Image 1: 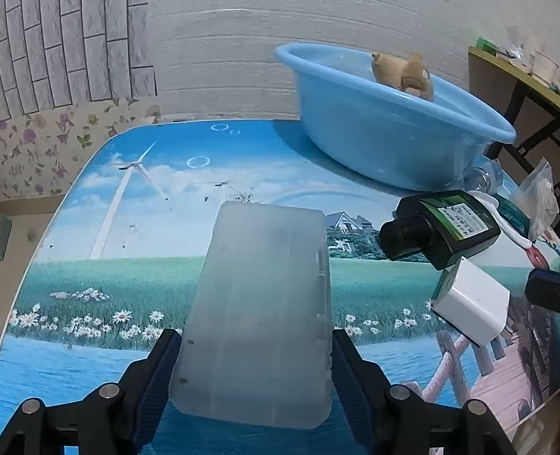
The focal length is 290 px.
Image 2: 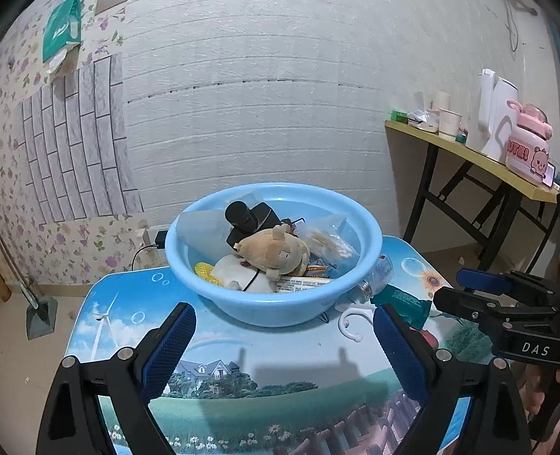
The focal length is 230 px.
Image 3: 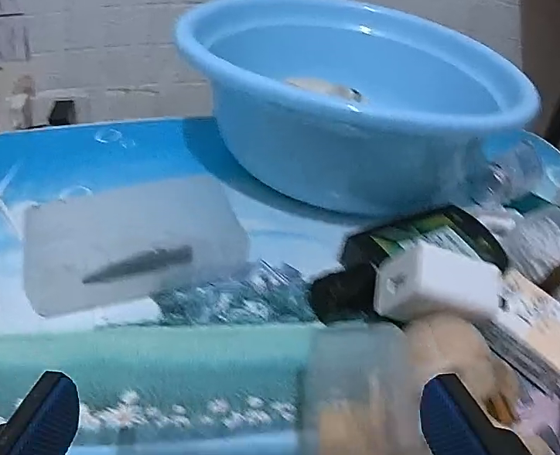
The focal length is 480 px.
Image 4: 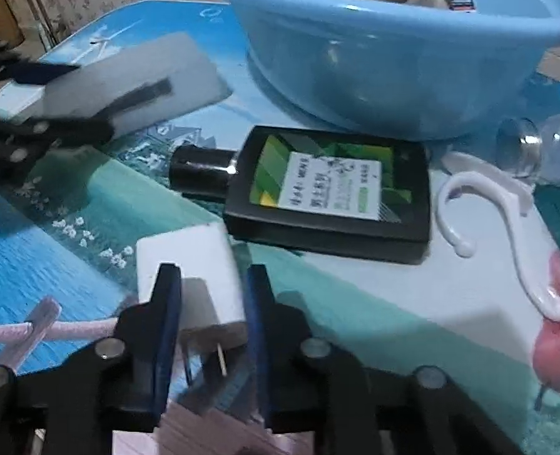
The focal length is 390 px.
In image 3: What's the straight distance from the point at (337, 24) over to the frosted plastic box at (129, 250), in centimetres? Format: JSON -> {"result_cm": 29.9}
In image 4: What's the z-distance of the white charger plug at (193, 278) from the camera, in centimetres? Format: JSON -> {"result_cm": 13.4}
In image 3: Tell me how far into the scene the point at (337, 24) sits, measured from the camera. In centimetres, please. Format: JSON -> {"result_cm": 40.5}
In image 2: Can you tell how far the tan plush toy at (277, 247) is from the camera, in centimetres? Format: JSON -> {"result_cm": 21.5}
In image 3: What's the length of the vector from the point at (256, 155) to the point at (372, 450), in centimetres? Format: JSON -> {"result_cm": 18.8}
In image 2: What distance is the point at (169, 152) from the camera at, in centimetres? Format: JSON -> {"result_cm": 66.0}
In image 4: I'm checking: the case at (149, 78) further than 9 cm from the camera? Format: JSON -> {"result": true}
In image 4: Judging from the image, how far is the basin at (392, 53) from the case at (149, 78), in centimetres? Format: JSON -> {"result_cm": 14.7}
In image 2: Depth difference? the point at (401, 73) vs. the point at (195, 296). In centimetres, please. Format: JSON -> {"result_cm": 32.1}
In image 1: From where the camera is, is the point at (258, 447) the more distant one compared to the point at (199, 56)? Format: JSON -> {"result": false}
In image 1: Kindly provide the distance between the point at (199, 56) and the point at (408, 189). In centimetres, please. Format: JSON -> {"result_cm": 65.6}
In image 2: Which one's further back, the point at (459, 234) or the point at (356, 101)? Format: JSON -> {"result": "point at (459, 234)"}
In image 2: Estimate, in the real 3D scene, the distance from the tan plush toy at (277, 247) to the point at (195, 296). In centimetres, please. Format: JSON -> {"result_cm": 15.4}
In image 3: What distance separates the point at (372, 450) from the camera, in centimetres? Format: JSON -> {"result_cm": 15.4}
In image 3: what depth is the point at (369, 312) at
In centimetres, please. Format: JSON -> {"result_cm": 23.7}
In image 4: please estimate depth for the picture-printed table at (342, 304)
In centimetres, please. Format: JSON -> {"result_cm": 15.5}
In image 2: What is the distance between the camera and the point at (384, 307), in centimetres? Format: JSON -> {"result_cm": 9.7}
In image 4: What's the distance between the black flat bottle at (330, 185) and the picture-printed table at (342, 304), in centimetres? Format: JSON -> {"result_cm": 5.0}
